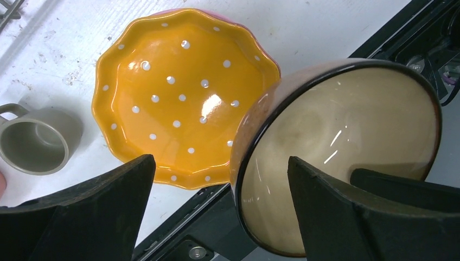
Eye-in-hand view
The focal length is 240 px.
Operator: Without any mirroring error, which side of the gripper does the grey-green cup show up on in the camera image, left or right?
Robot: left
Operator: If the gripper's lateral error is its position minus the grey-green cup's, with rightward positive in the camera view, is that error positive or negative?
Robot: positive
